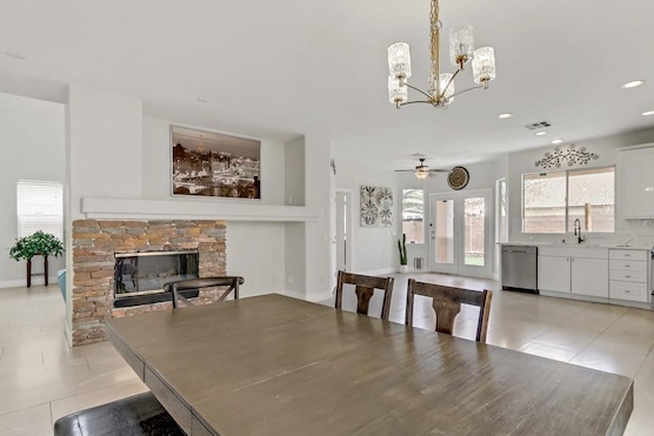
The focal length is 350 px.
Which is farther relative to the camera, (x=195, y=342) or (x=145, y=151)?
(x=145, y=151)

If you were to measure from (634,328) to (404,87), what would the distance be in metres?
4.02

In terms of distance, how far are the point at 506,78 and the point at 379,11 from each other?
5.45 ft

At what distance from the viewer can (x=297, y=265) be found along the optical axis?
18.6ft

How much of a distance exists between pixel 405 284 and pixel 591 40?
5.12 meters

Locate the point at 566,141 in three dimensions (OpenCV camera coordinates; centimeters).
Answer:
(402, -128, 574)

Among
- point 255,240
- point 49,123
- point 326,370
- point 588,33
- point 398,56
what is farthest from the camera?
point 49,123

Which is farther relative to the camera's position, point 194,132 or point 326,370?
point 194,132

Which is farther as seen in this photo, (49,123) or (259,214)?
(49,123)

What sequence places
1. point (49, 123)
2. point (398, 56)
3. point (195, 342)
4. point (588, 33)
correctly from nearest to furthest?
1. point (195, 342)
2. point (398, 56)
3. point (588, 33)
4. point (49, 123)

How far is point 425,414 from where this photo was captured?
33.1 inches

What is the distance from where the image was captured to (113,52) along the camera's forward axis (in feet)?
9.77

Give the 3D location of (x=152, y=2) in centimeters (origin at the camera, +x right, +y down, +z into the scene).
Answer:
(-108, -134, 232)

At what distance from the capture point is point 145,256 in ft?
13.9

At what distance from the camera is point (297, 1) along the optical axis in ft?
7.41

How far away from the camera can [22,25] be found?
2604mm

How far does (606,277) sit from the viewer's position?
4.99 metres

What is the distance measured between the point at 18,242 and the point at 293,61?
707 cm

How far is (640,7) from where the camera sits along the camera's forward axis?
7.26ft

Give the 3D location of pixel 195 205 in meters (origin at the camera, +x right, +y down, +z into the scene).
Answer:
(-1.59, -0.15, 4.40)

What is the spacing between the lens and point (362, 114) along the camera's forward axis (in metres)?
4.45

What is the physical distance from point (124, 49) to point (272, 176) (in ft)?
10.1

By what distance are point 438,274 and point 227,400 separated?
27.0 ft
